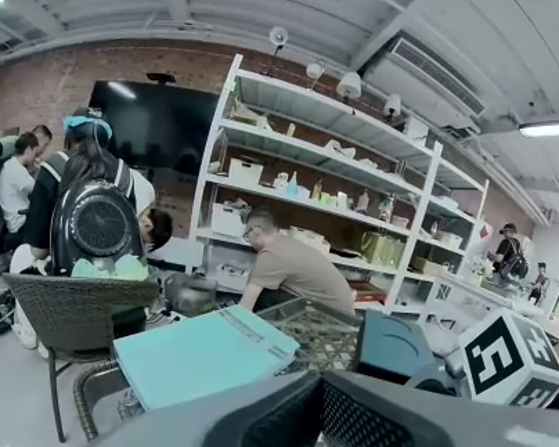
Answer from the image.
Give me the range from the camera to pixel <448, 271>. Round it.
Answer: 2.1 m.
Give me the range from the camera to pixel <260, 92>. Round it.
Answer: 1.8 m.
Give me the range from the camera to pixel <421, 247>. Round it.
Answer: 2.5 m.
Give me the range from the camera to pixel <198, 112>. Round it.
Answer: 1.7 m.
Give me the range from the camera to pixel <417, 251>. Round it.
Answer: 2.5 m.
